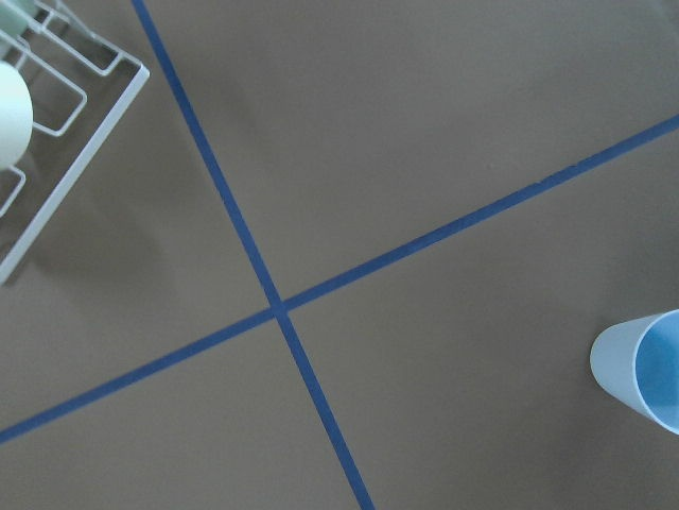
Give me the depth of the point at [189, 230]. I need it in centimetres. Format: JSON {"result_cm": 37.9}
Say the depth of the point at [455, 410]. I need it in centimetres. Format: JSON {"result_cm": 36.5}
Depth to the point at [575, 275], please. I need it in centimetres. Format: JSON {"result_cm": 37.2}
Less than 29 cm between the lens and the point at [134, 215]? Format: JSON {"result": false}
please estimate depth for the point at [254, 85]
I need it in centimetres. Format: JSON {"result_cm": 38.9}
